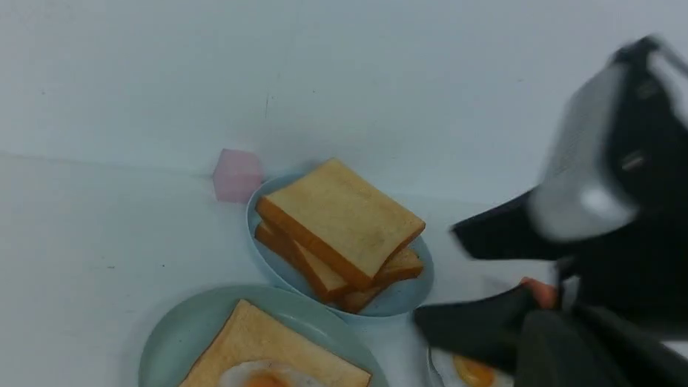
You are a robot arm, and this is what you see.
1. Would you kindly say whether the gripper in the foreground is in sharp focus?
No, the gripper in the foreground looks blurry.
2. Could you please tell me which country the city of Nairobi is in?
Nairobi is in Kenya.
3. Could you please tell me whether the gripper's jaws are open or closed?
The gripper's jaws are open.
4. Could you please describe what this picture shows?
A blurry black and grey gripper reaches in from the right over a white surface with plates of sliced bread and fried eggs, and a small pink block sits near the back.
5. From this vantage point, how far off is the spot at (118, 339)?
466mm
